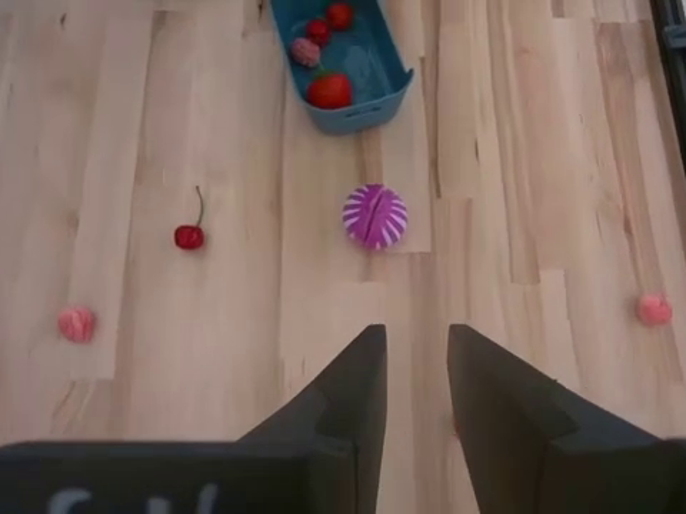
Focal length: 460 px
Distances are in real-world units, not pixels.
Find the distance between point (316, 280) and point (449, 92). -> 232 mm.
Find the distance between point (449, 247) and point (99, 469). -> 399 mm.
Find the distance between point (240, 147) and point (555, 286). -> 321 mm.
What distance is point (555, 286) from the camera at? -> 402 mm.
